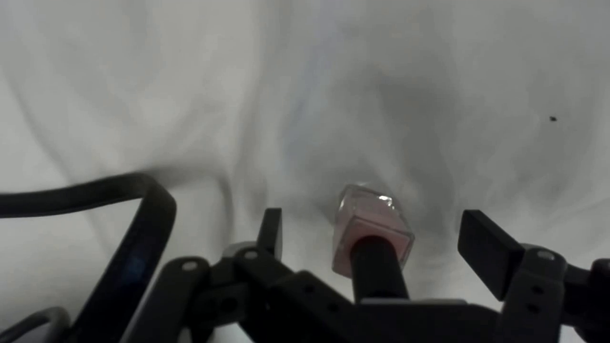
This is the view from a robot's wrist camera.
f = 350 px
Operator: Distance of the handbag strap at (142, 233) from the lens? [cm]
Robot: 13.6 centimetres
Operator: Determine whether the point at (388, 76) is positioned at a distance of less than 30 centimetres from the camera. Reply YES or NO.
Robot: YES
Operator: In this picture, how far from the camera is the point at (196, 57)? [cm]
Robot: 16.5 centimetres
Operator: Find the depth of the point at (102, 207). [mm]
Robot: 196 millimetres
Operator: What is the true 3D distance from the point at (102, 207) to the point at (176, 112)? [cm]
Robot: 7.4 centimetres
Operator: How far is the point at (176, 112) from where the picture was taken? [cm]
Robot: 17.5 centimetres
